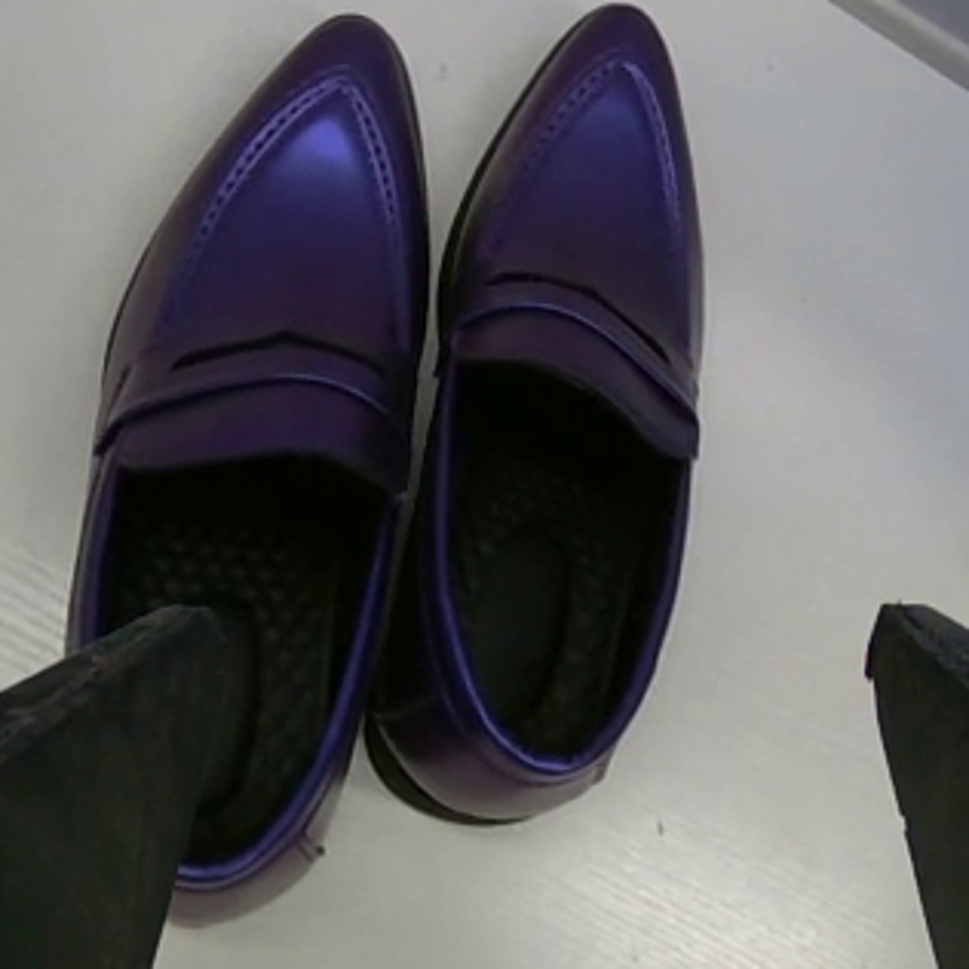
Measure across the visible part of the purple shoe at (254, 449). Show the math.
True size ≈ 8.8 cm
Edge pixels: (99, 428), (406, 471)
Size in the image = √((406 - 99)² + (471 - 428)²) = 310 px
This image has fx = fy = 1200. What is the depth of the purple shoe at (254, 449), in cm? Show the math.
Depth = focal length × true size / size in the image = 1200 × 8.8 / 310 = 34.1 cm
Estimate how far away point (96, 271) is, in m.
0.412
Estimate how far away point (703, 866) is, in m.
0.421
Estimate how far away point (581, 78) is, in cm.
42.4
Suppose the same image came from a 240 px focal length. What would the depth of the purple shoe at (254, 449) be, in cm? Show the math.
Depth = focal length × true size / size in the image = 240 × 8.8 / 310 = 6.8 cm
